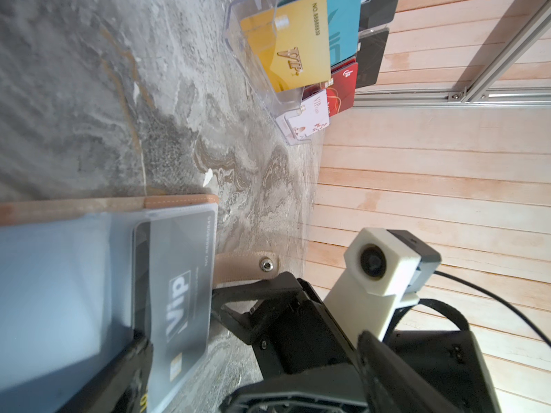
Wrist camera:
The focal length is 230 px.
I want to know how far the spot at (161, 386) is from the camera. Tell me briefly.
It's roughly 10.6 centimeters from the lens.
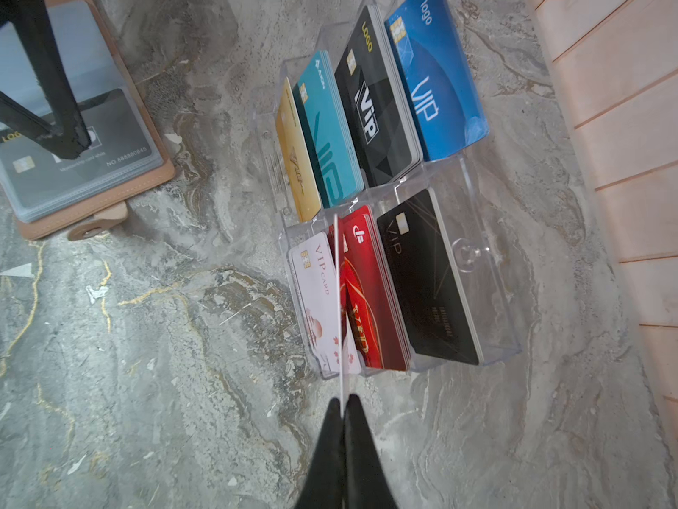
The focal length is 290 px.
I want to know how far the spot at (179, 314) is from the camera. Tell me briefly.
It's roughly 20.9 centimeters from the lens.
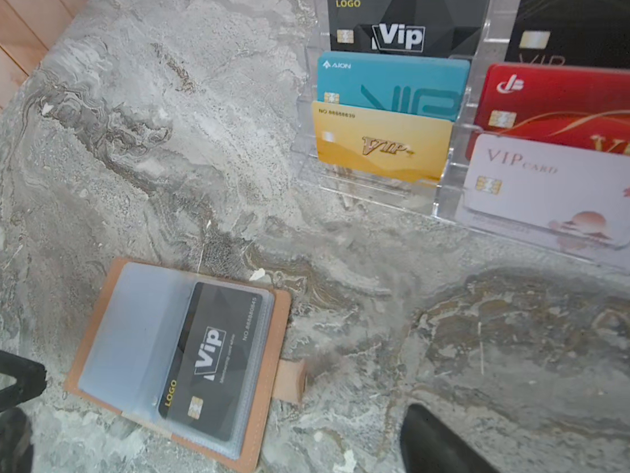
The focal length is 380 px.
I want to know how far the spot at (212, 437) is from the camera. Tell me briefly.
It's roughly 23.2 centimeters from the lens.
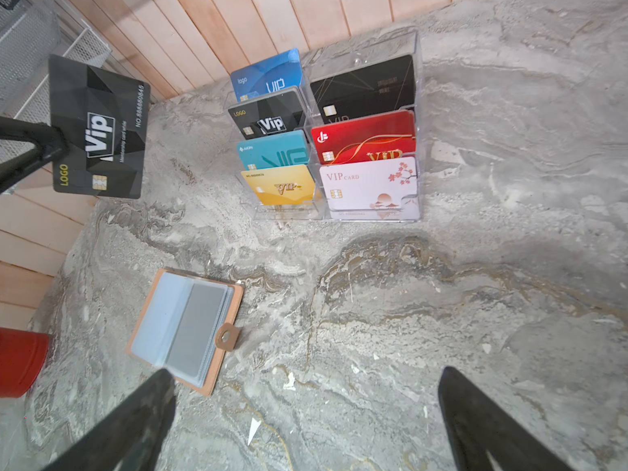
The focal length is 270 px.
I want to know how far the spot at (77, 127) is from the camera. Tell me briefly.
It's roughly 17.8 centimeters from the lens.
